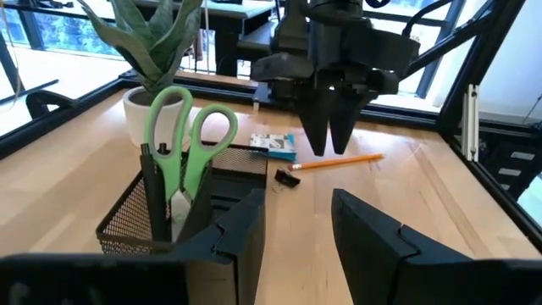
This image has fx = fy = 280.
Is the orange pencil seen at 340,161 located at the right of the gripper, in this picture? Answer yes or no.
Yes
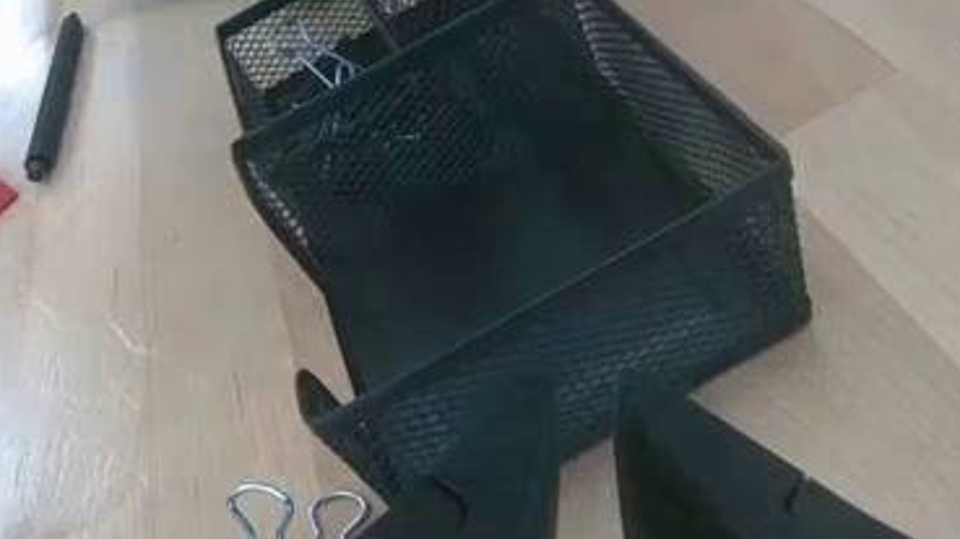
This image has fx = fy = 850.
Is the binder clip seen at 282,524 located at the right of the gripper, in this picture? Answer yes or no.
No
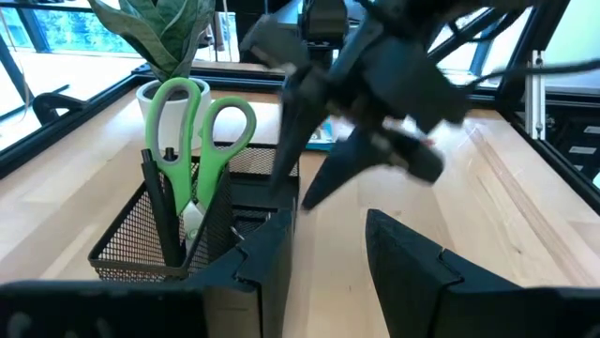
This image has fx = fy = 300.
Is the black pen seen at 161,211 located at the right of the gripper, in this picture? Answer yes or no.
No
